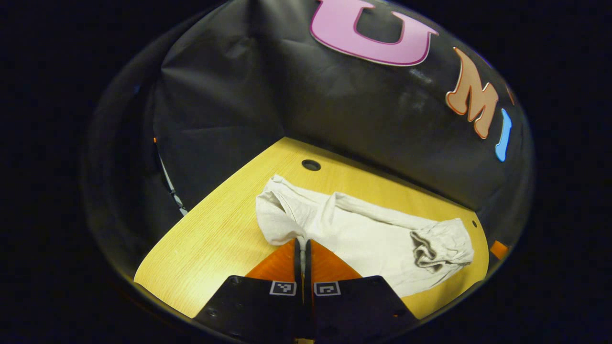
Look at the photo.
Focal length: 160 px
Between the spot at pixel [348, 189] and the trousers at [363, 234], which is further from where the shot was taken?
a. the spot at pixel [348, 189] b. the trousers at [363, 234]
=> a
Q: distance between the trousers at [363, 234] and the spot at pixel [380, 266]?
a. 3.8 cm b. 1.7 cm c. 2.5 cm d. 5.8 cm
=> d
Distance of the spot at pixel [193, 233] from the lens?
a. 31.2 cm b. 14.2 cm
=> b
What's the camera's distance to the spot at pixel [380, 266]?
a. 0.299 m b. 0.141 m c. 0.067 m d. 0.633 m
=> b
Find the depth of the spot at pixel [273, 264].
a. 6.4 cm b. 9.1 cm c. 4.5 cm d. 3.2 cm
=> b
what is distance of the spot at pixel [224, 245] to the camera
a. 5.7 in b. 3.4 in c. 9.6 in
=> a
